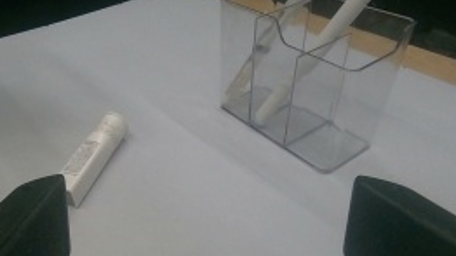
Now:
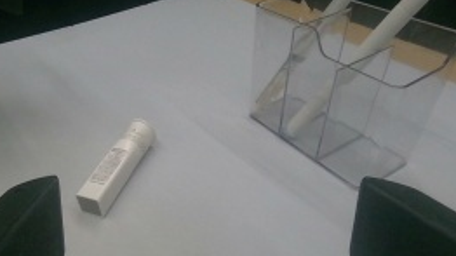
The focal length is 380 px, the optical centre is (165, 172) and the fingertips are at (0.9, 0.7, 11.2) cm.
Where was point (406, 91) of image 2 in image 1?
[361, 74]
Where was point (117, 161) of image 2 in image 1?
[90, 152]
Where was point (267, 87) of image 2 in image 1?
[235, 79]
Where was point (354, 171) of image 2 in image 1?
[320, 156]
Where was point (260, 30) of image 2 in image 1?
[225, 23]
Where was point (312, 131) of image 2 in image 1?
[280, 119]
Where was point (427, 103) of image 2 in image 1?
[383, 88]
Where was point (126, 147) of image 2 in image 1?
[99, 140]
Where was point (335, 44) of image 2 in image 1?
[297, 35]
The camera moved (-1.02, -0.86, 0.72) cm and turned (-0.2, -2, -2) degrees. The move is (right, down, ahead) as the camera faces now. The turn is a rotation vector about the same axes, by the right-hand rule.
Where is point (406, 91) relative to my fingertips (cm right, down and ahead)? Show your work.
Match in image 1: (361, 74)
Lens distortion: small
Corrected for the turn = (361, 74) rotated by (0.2, 2, 2) degrees = (382, 78)
Disparity in x = 382 - 406 = -24 px
Pixels from centre = 382 - 165 = 217 px
Depth = (focal length * move right - pixels from centre * move ahead) / disparity = (380 * (-1.02) - 217 * 0.72) / (-24) = (-387.6 - 156.24) / (-24) = -543.84 / (-24) = 22.7 cm
Right of the camera: about 14.6 cm
Down from the camera: about -4.9 cm
Offset = (right, down, depth) - fingertips = (14.6, -4.9, 22.7) - (0.9, 0.7, 11.2) = (13.7, -5.6, 11.5) cm
Between the fingers? no
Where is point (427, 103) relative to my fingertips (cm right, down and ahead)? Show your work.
Match in image 1: (383, 88)
Lens distortion: small
Corrected for the turn = (383, 88) rotated by (0.2, 2, 2) degrees = (404, 93)
Disparity in x = 404 - 427 = -23 px
Pixels from centre = 404 - 165 = 239 px
Depth = (focal length * move right - pixels from centre * move ahead) / disparity = (380 * (-1.02) - 239 * 0.72) / (-23) = (-387.6 - 172.08) / (-23) = -559.68 / (-23) = 24.3 cm
Right of the camera: about 17.0 cm
Down from the camera: about -4.4 cm
Offset = (right, down, depth) - fingertips = (17.0, -4.4, 24.3) - (0.9, 0.7, 11.2) = (16.1, -5.1, 13.1) cm
Between the fingers? no
